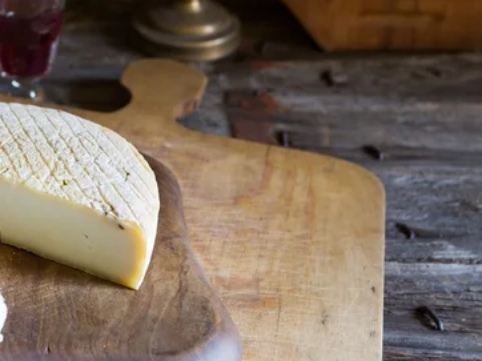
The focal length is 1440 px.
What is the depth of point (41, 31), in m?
1.137
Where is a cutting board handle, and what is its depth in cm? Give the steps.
Position in the image: (163, 88)
Edges: (121, 83), (204, 89)
Apparent size = √((204 − 121)² + (89 − 83)²) = 83 px
Physical size ≈ 6.6 cm
Depth = focal length × physical size ÷ apparent size = 1440 × 6.6 ÷ 83 = 114.5 cm
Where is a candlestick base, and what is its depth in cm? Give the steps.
Position in the image: (189, 32)
Edges: (133, 27), (240, 35)
Apparent size = √((240 − 133)² + (35 − 27)²) = 107 px
Physical size ≈ 9.2 cm
Depth = focal length × physical size ÷ apparent size = 1440 × 9.2 ÷ 107 = 123.8 cm
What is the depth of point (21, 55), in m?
1.146
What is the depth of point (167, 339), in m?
0.872
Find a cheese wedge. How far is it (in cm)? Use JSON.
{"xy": [15, 185], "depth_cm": 92.6}
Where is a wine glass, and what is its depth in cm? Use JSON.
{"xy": [24, 13], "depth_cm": 113.2}
